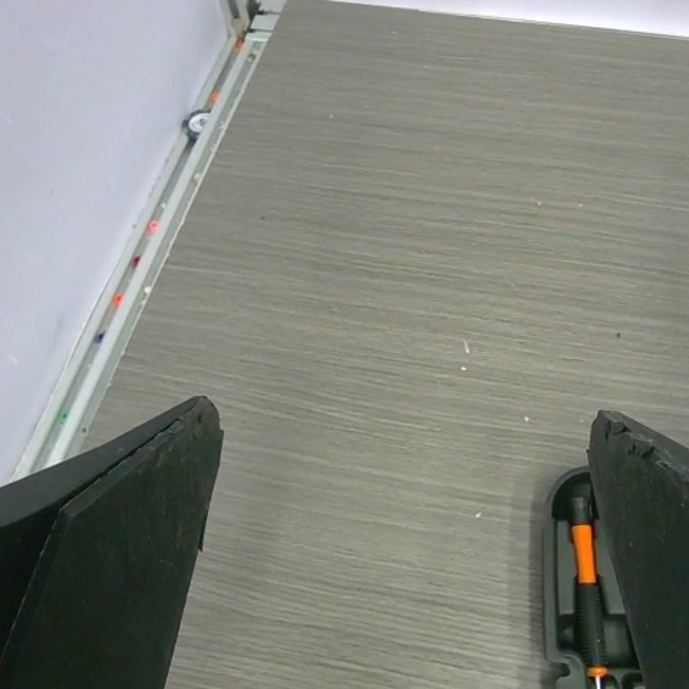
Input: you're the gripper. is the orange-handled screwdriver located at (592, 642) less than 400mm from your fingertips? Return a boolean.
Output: true
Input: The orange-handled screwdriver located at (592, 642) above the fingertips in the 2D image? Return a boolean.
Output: false
